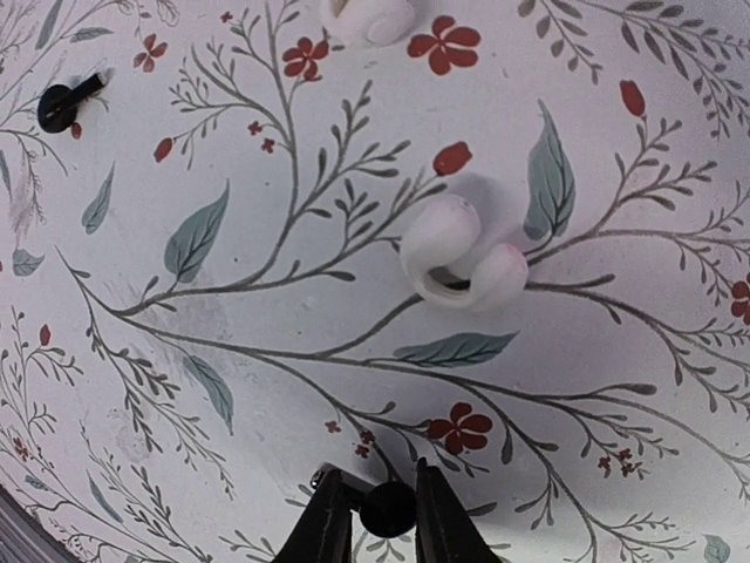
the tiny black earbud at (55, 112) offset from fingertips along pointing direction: 52 mm
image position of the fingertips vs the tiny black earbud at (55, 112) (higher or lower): lower
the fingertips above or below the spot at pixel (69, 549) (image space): above
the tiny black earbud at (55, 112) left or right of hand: left
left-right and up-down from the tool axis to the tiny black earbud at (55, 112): left 112 mm, up 97 mm
